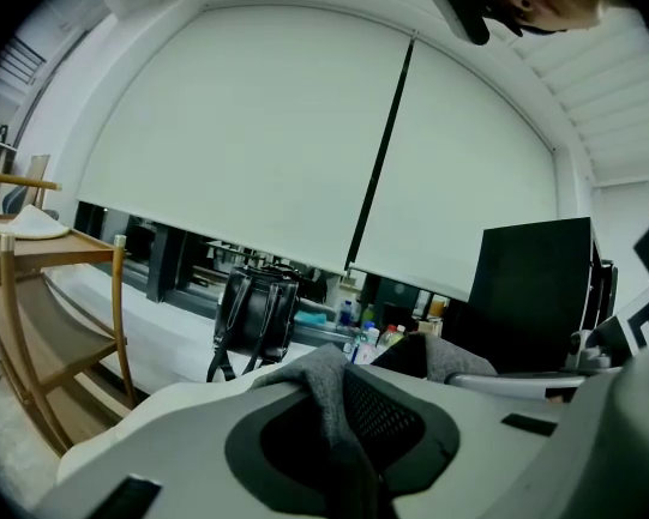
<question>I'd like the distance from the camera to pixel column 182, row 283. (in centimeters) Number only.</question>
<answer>83.9</answer>
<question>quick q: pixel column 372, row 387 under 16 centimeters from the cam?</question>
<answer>Yes.</answer>
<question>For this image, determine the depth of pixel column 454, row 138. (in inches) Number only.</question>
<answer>28.9</answer>
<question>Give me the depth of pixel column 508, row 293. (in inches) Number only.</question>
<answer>13.8</answer>
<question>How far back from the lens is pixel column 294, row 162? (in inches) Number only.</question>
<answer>26.4</answer>
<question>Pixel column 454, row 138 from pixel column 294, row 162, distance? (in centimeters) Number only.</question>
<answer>83.0</answer>
